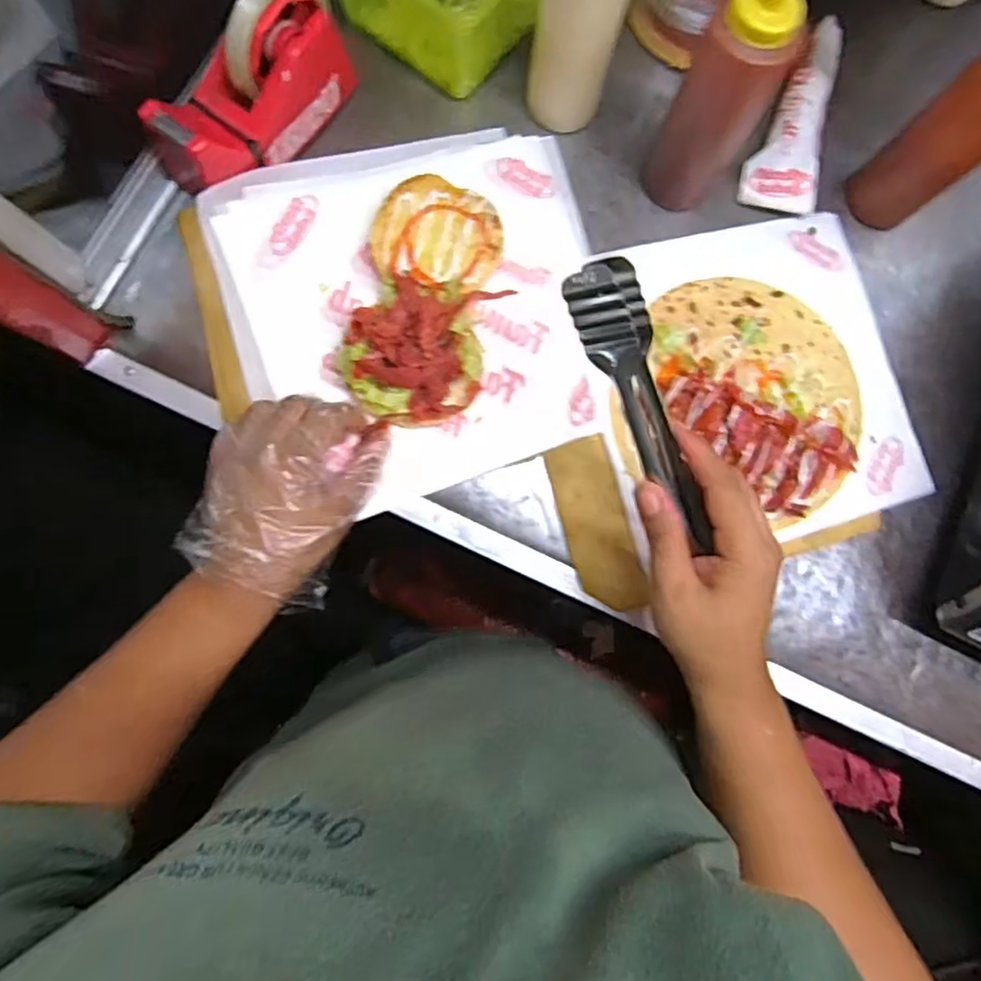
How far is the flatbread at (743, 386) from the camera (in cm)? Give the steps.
Opposite edges: (654, 298), (839, 490)
Real size ≈ 20.9 cm
Size in the image = √((839 - 654)² + (490 - 298)²) = 267 px
Focal length ≈ 660 px
Depth = focal length · real size / size in the image = 660 · 20.9 / 267 = 51.7 cm
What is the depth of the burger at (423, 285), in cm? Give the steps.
Opposite edges: (454, 184), (391, 424)
Real size ≈ 18.5 cm
Size in the image = √((454 - 391)² + (424 - 184)²) = 248 px
Depth = focal length · real size / size in the image = 660 · 18.5 / 248 = 49.2 cm
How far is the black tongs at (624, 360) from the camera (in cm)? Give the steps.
Opposite edges: (601, 257), (698, 556)
Real size ≈ 17.7 cm
Size in the image = √((698 - 601)² + (556 - 257)²) = 314 px
Depth = focal length · real size / size in the image = 660 · 17.7 / 314 = 37.2 cm
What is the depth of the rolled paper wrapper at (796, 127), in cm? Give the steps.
Opposite edges: (826, 16), (793, 216)
Real size ≈ 17.3 cm
Size in the image = √((826 - 793)² + (216 - 16)²) = 203 px
Depth = focal length · real size / size in the image = 660 · 17.3 / 203 = 56.2 cm
